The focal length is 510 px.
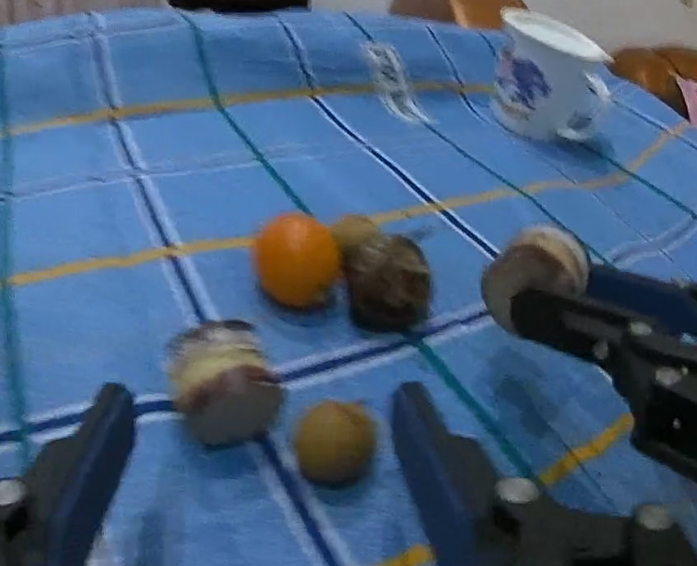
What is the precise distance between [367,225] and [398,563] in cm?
14.3

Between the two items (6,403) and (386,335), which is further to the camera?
(386,335)

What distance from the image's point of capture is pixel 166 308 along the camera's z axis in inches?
7.62

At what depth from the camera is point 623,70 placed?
7.062 ft

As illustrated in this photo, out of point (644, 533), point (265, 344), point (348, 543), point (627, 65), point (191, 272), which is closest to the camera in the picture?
point (644, 533)

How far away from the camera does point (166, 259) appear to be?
8.44 inches

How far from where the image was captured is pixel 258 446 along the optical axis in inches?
6.19

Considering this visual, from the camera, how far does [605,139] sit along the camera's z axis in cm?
42.2

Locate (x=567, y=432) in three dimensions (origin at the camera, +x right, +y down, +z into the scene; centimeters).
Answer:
(9.0, 5.9, 18.2)

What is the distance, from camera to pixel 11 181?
240mm

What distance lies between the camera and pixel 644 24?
219.6 centimetres

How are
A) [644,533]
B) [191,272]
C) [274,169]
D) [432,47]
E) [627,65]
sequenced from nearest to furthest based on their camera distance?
[644,533], [191,272], [274,169], [432,47], [627,65]

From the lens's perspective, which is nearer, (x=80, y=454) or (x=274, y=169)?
(x=80, y=454)

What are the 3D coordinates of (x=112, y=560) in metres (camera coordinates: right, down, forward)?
(-0.064, 0.081, 0.116)

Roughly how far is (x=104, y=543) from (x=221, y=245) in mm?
146

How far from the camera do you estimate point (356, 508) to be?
148 millimetres

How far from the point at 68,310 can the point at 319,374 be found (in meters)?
0.105

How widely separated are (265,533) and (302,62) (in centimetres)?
34.7

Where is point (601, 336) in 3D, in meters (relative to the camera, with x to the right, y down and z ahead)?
(0.073, 0.015, 0.130)

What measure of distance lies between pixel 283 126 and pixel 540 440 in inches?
10.26

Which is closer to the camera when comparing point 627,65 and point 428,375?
point 428,375

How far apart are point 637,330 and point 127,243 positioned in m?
0.210

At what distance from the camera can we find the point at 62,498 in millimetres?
69
